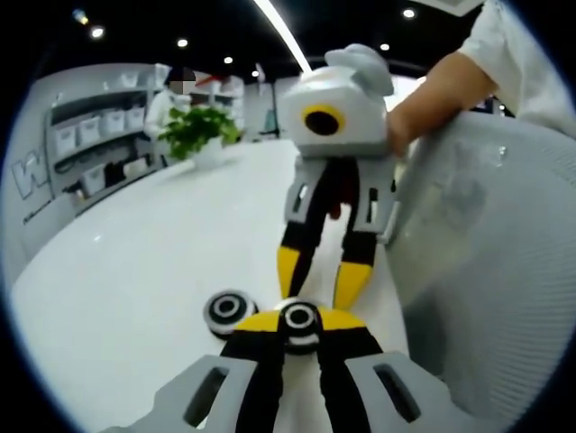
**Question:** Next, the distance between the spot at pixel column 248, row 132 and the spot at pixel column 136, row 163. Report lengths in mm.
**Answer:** About 3357 millimetres, straight-line.

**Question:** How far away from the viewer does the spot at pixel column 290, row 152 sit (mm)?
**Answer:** Approximately 883 millimetres.

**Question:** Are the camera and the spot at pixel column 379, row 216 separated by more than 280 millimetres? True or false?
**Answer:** false

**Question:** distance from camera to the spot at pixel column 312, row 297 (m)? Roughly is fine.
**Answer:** 0.16 metres from the camera.

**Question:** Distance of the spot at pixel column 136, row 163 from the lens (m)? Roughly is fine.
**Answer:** Maybe 1.78 metres.

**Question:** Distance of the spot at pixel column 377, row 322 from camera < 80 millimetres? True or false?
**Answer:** false

